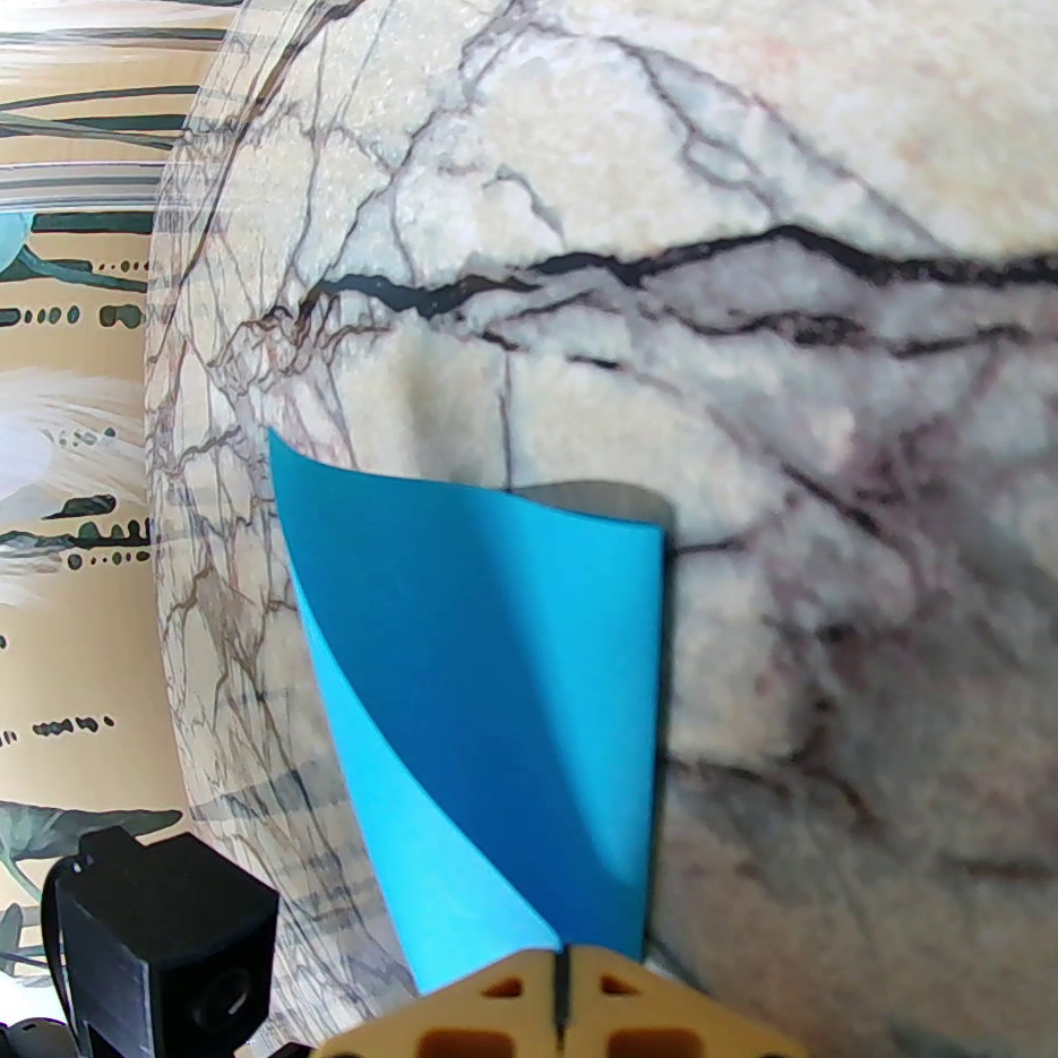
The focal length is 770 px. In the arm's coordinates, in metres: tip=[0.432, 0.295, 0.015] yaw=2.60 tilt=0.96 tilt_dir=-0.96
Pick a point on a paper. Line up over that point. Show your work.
Paper: at (479, 661)
Spot straight below the gripper: (636, 899)
Offset right in the picture: about -0.029 m
Offset up in the picture: about 0.029 m
Picture right, in the arm's axes = (cos(yaw), sin(yaw)) = (cos(2.60), sin(2.60)) = (-0.857, 0.516)
Picture up, in the arm's axes = (-sin(yaw), cos(yaw)) = (-0.516, -0.857)
Move = offset right * picture right + offset up * picture up = -0.029 * (-0.857, 0.516) + 0.029 * (-0.516, -0.857) = (0.010, -0.040) m
New position = tip + move = (0.432, 0.295) + (0.010, -0.040) = (0.442, 0.255) m
Distance to move = sqrt(0.010^2 + (-0.040)^2) = 0.041 m
Already lined up (within 0.02 m)? 0.041 >= 0.02, so no
